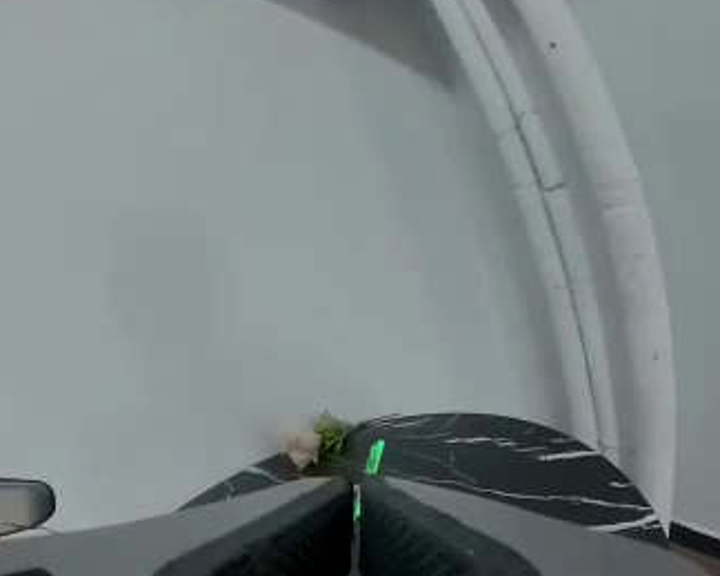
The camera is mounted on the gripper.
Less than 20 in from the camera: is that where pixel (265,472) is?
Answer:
No.
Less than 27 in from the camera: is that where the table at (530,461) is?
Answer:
Yes.
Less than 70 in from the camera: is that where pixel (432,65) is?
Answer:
Yes.
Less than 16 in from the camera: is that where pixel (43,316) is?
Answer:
No.
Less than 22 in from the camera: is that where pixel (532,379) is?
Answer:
No.
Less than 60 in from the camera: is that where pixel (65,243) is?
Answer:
Yes.
